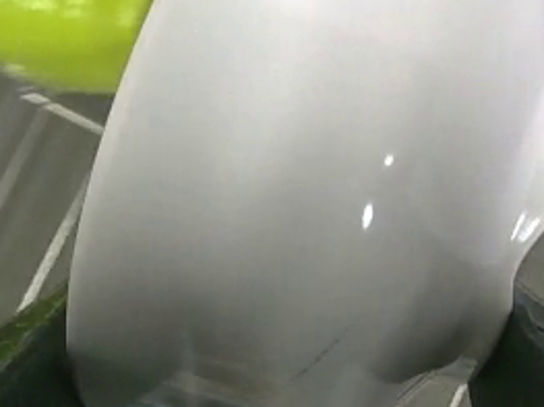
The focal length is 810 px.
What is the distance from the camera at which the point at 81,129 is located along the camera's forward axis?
0.378m

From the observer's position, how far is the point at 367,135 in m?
0.092

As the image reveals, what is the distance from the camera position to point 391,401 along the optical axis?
115 mm

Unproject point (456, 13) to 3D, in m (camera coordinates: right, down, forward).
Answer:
(0.022, -0.023, 0.096)

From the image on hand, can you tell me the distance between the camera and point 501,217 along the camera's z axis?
10.2cm

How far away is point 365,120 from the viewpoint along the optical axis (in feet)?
0.301

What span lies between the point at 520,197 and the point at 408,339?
0.023 m

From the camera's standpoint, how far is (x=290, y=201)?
3.65 inches

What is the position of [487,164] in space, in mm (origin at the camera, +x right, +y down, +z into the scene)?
(26, -5, 98)

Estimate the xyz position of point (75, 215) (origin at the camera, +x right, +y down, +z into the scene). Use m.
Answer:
(-0.090, 0.005, 0.378)

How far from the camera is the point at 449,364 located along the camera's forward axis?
118mm

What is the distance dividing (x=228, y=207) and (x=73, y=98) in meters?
0.299

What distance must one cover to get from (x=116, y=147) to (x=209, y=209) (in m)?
0.013

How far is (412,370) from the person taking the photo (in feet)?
0.359

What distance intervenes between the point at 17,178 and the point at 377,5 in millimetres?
305

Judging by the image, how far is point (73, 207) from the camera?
378 mm

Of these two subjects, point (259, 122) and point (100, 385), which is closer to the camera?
point (259, 122)

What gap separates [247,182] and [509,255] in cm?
3.8

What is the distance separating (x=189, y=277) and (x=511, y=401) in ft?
0.165
